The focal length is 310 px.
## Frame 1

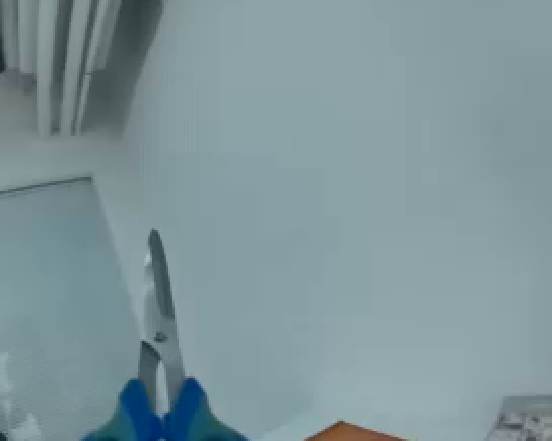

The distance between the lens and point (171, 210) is 64 inches.
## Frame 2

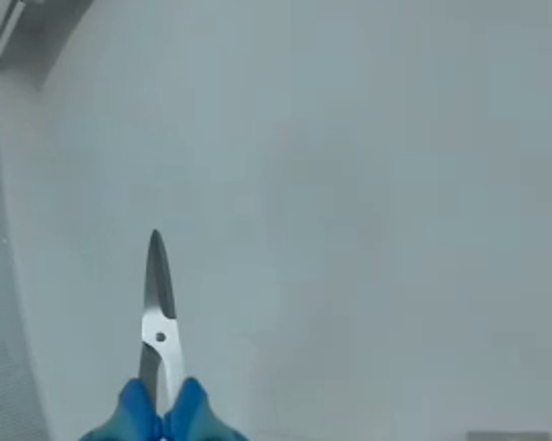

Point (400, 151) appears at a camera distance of 24 inches.
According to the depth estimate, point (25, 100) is 56 inches from the camera.
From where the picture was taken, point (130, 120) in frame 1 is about 74 inches away.
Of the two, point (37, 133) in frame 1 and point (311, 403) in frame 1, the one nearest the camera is point (311, 403) in frame 1.
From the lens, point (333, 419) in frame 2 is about 26 inches away.
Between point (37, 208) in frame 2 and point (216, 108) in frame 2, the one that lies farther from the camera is point (37, 208) in frame 2.
